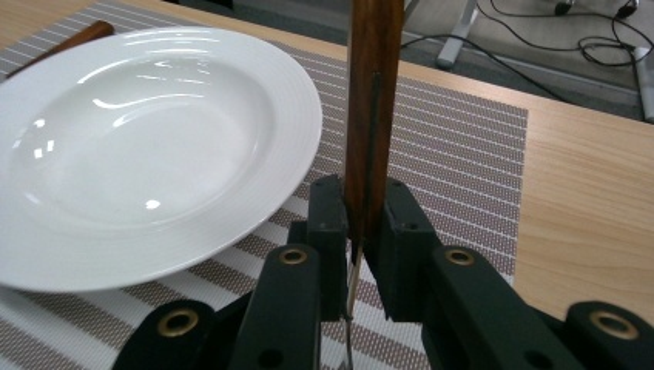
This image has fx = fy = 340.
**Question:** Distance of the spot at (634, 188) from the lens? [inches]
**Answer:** around 8.4 inches

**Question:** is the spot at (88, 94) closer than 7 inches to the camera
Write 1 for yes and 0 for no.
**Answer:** 0

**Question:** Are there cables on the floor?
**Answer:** Yes, dark cables lie on the floor in the background.

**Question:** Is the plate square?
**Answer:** No, the plate is round.

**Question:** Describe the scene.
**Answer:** A black gripper holds something with a brown wooden handle above a table. A shiny white dish sits on a striped mat, with another brown handle partly visible behind it. Cables and metal furniture legs can be seen on the floor beyond the table.

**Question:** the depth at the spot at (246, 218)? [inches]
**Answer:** around 6.3 inches

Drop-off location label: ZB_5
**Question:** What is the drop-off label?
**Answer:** ZB_5

